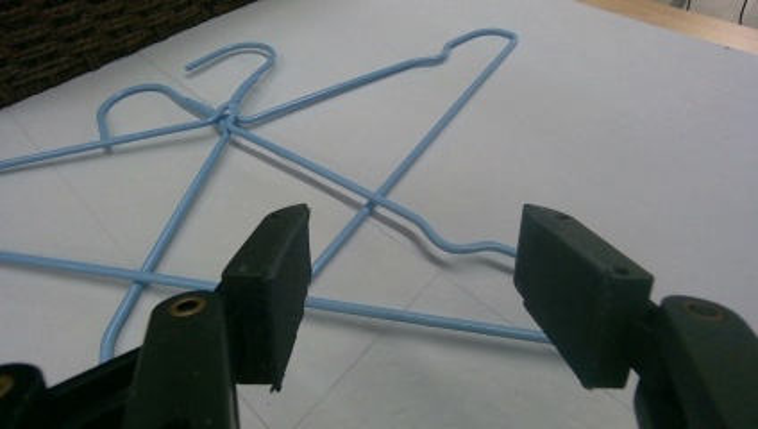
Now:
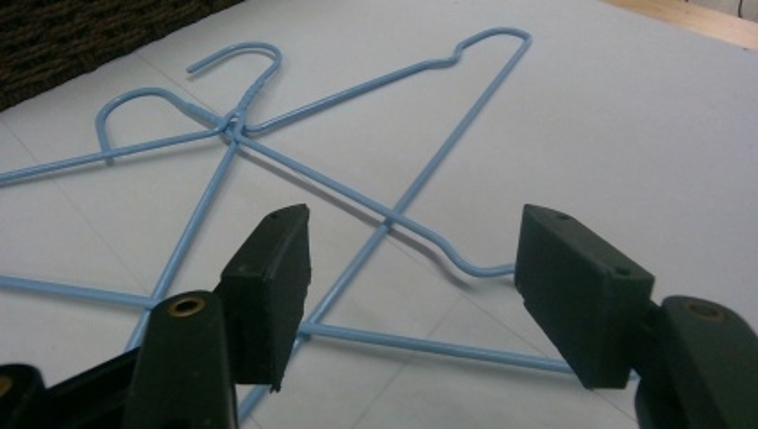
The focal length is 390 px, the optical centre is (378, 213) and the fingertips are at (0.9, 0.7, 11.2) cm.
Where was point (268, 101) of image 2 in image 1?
[261, 95]
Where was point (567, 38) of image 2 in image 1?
[553, 38]
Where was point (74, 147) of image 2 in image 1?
[75, 136]
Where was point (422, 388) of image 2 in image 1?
[397, 357]
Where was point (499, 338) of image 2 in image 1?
[473, 311]
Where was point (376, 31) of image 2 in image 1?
[368, 32]
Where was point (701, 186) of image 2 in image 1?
[680, 174]
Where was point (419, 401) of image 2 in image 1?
[393, 368]
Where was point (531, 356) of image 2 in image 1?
[502, 326]
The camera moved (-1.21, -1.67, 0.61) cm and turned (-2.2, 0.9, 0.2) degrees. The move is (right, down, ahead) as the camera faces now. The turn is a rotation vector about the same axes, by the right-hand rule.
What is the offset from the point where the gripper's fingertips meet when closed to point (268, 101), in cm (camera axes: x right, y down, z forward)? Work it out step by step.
Same point in image 1: (261, 95)
Lens distortion: small
Without the rotation = (261, 95) rotated by (2.2, -0.9, -0.2) degrees = (252, 78)
Shift in y = 78 − 101 = -23 px
Pixels from centre = 78 − 213 = -135 px
Depth = (focal length × move down − pixels from centre × move ahead) / shift = (390 × (-1.67) − (-135) × 0.61) / (-23) = (-651.3 − (-82.35)) / (-23) = -568.95 / (-23) = 24.7 cm
Right of the camera = (x − centre x) × depth / focal length = (268 − 378) × 24.7 / 390 = -7.0 cm
Down from the camera = (y − centre y) × depth / focal length = (101 − 213) × 24.7 / 390 = -7.1 cm
From the fingertips = (right, down, depth) − fingertips = (-7.0, -7.1, 24.7) − (0.9, 0.7, 11.2) = (-7.9, -7.8, 13.5) cm
Is that point where the fingertips would close? no
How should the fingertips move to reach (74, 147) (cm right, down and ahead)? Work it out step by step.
Same point in image 1: (75, 136)
Lens distortion: small
Without the rotation = (75, 136) rotated by (2.2, -0.9, -0.2) degrees = (62, 120)
Shift in y = 120 − 147 = -27 px
Pixels from centre = 120 − 213 = -93 px
Depth = (focal length × move down − pixels from centre × move ahead) / shift = (390 × (-1.67) − (-93) × 0.61) / (-27) = (-651.3 − (-56.73)) / (-27) = -594.57 / (-27) = 22.0 cm
Right of the camera ≈ -17.3 cm
Down from the camera ≈ -3.8 cm
From the fingertips = (right, down, depth) − fingertips = (-17.3, -3.8, 22.0) − (0.9, 0.7, 11.2) = (-18.2, -4.5, 10.8) cm
Is that point where the fingertips would close? no
